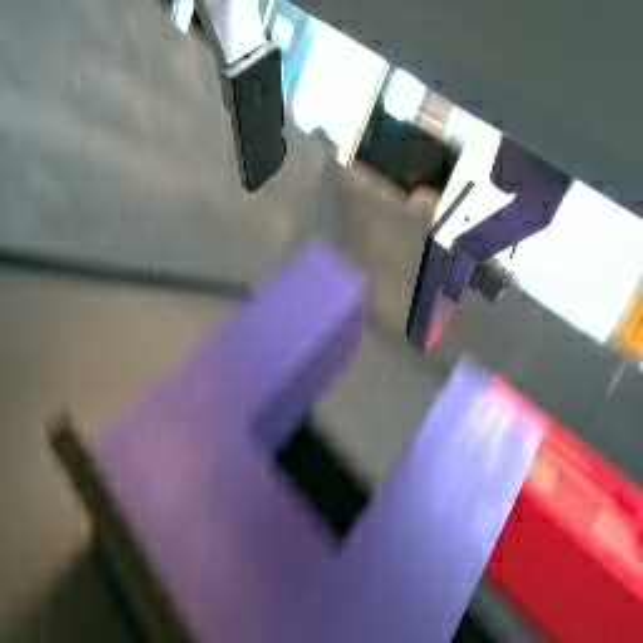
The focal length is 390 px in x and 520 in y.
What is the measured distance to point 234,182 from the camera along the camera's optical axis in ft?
1.336

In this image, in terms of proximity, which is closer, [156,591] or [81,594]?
[156,591]

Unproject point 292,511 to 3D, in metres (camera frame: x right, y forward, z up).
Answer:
(-0.006, 0.106, -0.039)

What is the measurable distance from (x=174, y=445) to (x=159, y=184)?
24.7 cm

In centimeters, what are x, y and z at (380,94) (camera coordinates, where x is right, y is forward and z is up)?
(41.2, 243.5, 106.2)

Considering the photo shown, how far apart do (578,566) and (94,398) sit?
0.259m

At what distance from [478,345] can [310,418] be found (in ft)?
1.410

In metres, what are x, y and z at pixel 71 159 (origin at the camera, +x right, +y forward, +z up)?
(-0.161, 0.258, 0.080)

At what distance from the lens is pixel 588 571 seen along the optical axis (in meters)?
0.210

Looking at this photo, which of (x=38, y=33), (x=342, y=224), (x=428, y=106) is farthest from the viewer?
(x=428, y=106)

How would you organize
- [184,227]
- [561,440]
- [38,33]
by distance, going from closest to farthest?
[38,33]
[184,227]
[561,440]

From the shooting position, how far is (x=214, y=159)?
38.6 centimetres

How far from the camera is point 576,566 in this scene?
21.3cm

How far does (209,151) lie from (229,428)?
0.311 m

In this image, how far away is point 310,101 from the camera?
8.438 feet

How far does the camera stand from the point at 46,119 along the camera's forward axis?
0.814ft

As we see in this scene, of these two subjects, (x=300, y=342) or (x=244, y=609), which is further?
(x=300, y=342)

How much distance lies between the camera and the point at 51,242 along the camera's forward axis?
23.6 centimetres

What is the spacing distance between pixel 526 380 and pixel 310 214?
327 millimetres

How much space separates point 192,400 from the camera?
0.405 ft

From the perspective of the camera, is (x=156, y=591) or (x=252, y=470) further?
(x=252, y=470)

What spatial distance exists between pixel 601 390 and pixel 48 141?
1.903ft

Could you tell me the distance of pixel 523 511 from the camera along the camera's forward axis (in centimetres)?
22.6
